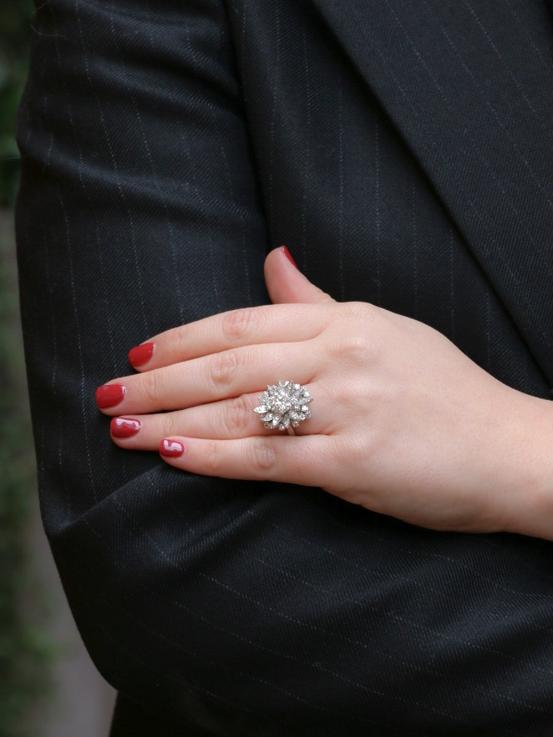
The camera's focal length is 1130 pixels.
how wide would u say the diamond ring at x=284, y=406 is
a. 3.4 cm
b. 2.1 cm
b. 2.1 cm
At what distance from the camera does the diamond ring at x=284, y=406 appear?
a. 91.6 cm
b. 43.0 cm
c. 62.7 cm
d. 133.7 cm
b. 43.0 cm
